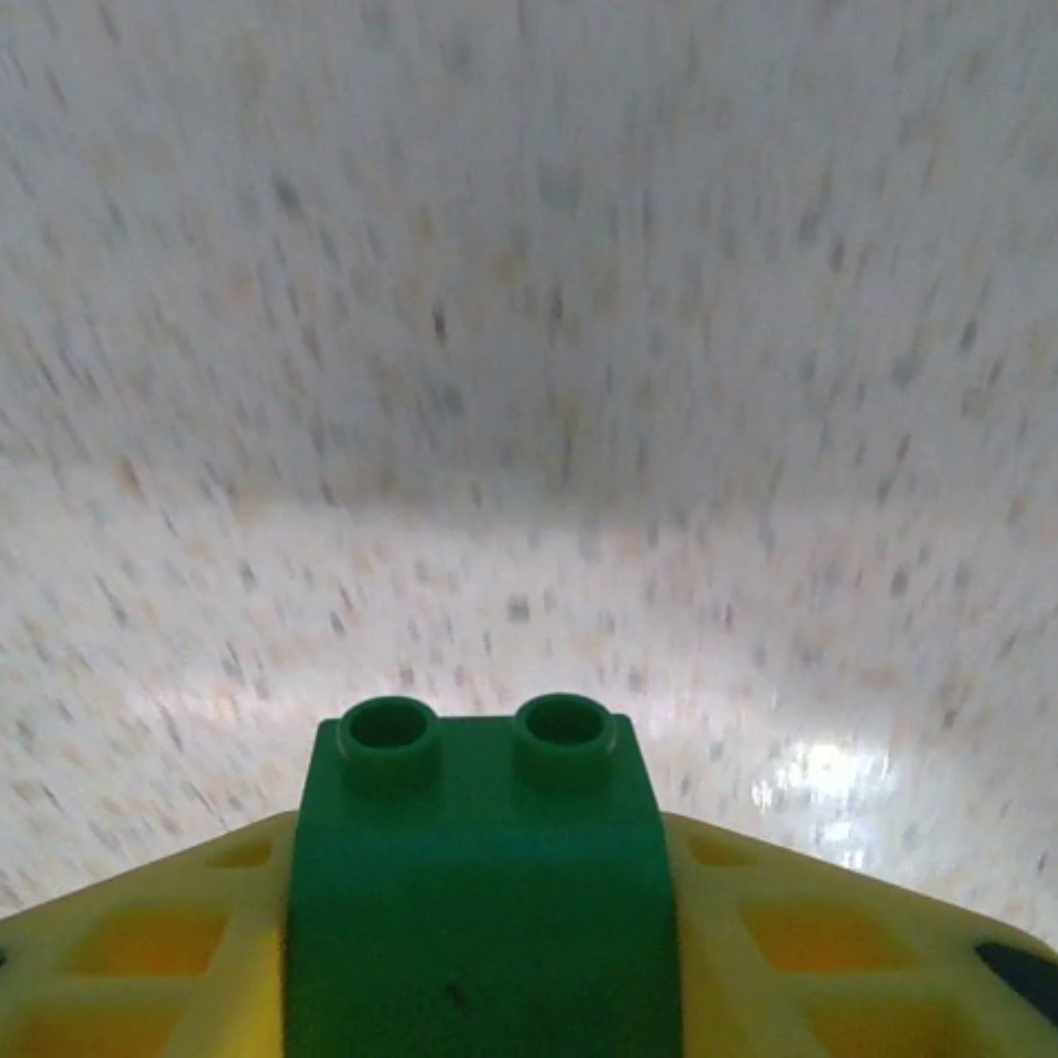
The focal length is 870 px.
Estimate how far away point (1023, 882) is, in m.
0.157
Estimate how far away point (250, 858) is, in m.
0.080
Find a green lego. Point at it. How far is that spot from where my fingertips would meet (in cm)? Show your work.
Where the fingertips would meet: at (481, 858), depth ~ 9.3 cm
Green lego: at (481, 898), depth ~ 7.3 cm
Ahead = object depth - fingertip depth = 7.3 - 9.3 = -2.0 cm
Right of the fingertips ~ 0.0 cm
Down from the fingertips ~ -0.4 cm
Distance = sqrt(ahead**2 + right**2 + down**2) = sqrt((-2.0)**2 + 0.0**2 + (-0.4)**2) = 2.0 cm
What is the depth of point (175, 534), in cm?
14.4
